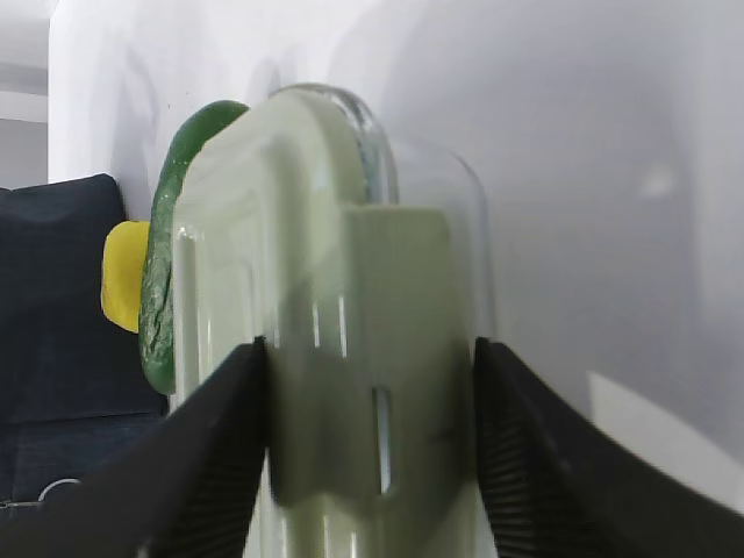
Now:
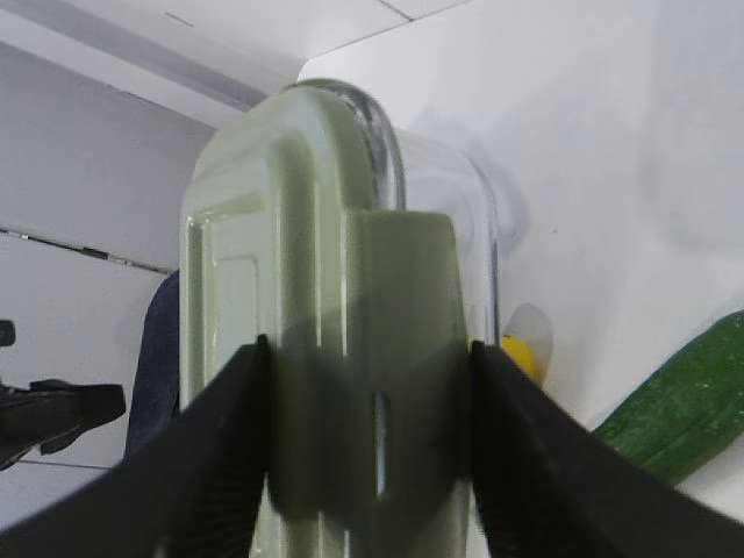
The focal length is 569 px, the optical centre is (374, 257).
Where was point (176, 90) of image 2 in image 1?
out of view
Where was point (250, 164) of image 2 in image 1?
moved
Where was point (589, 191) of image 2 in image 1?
[175, 55]
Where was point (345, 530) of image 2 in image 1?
moved
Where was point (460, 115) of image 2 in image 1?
[114, 22]
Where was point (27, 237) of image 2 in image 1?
out of view
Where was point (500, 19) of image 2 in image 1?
out of view
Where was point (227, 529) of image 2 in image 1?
on the gripper
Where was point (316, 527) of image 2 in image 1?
moved
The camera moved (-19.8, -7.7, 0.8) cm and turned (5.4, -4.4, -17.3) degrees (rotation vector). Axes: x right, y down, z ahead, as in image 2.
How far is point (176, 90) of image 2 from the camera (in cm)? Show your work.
In image 1: out of view, so can't triangulate
Estimated depth ≈ 122.0 cm
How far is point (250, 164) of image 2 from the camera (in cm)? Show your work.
In image 1: it moved, so can't triangulate
Estimated depth ≈ 12.3 cm
